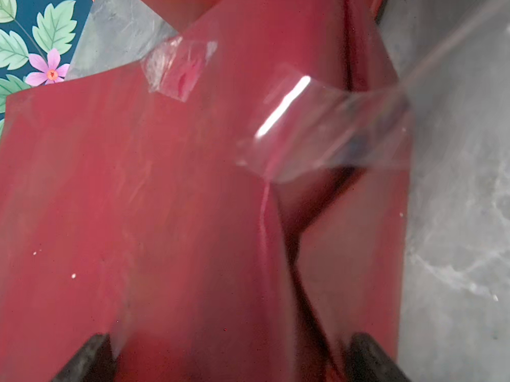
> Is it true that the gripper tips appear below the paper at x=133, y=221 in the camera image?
yes
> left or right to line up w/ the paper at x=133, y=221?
left
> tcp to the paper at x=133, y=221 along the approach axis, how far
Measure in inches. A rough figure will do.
1 in
